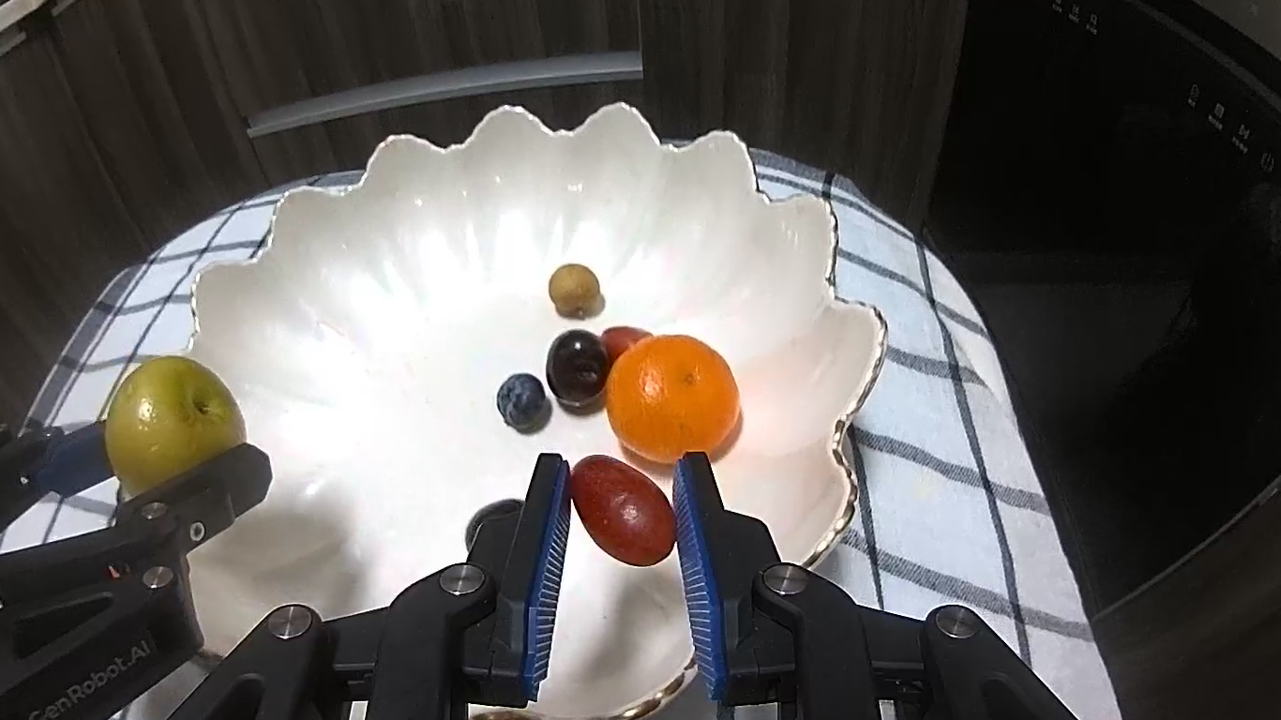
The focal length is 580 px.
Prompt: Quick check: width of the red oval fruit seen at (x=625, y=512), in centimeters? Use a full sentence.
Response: From the image, the width of the red oval fruit seen at (x=625, y=512) is estimated at 1.8 centimeters.

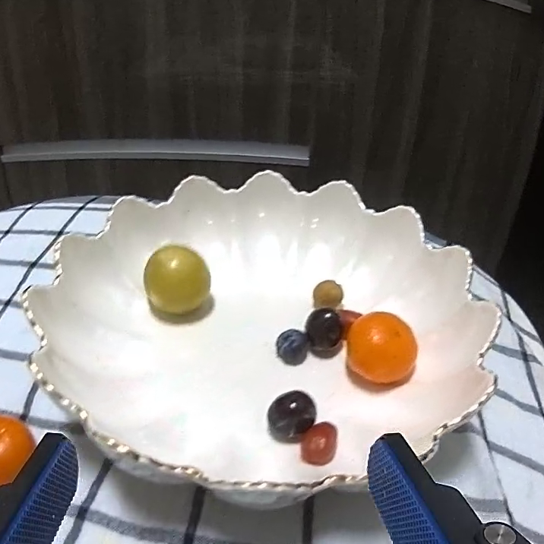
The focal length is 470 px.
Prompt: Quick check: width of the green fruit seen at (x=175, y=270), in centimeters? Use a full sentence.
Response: From the image, the width of the green fruit seen at (x=175, y=270) is estimated at 4.6 centimeters.

